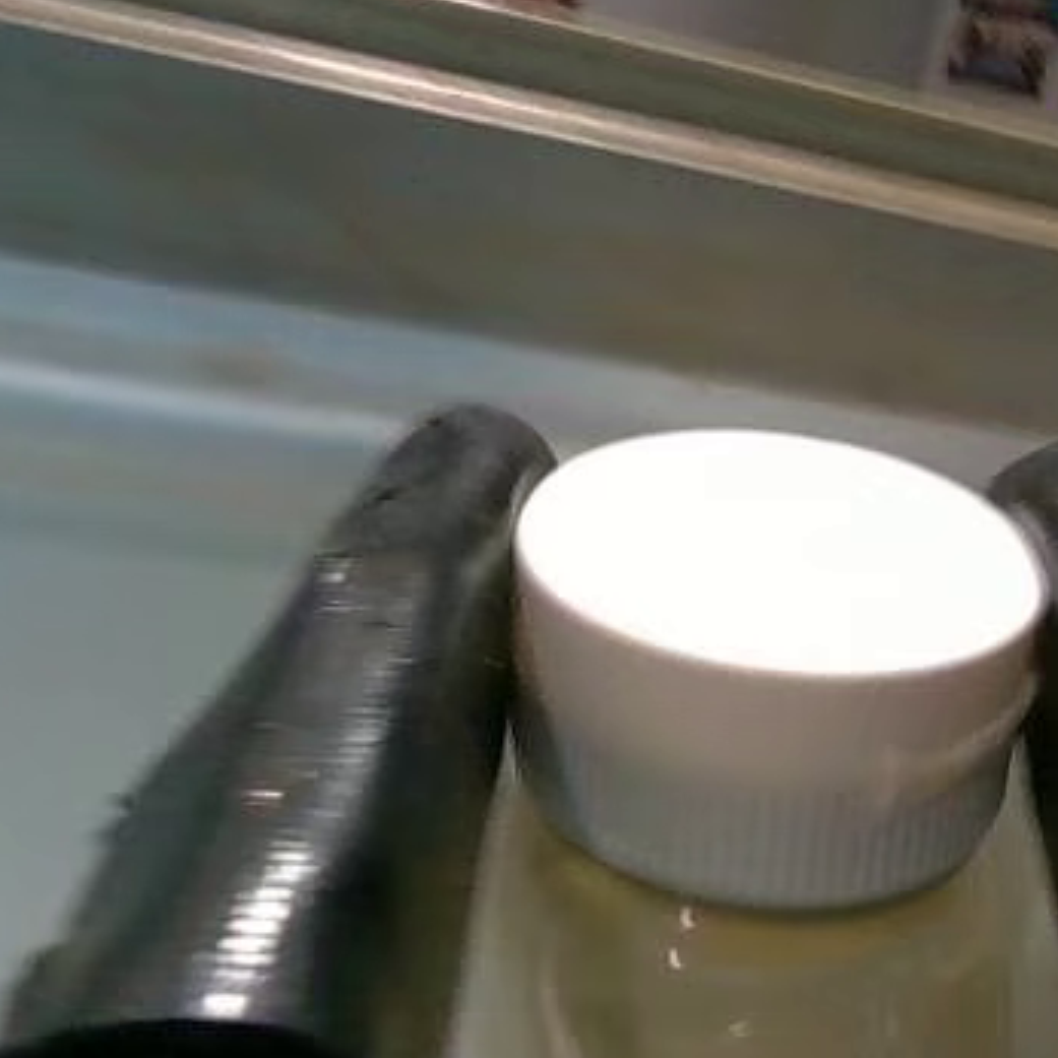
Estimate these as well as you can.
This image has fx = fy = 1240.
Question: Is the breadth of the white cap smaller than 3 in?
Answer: Yes.

